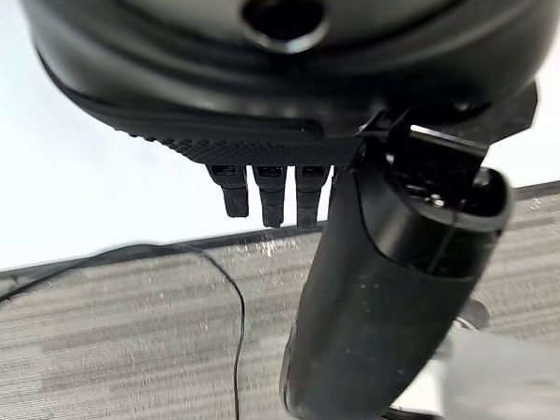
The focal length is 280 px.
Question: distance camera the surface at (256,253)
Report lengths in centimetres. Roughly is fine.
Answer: 61 cm

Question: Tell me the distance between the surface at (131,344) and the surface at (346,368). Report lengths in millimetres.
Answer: 627 mm

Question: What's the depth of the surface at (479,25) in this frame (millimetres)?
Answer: 42 mm

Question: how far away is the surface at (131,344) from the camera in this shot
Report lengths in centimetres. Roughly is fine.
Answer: 57 cm

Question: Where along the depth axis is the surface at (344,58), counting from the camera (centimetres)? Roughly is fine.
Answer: 5 cm

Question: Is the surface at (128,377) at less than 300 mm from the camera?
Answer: no

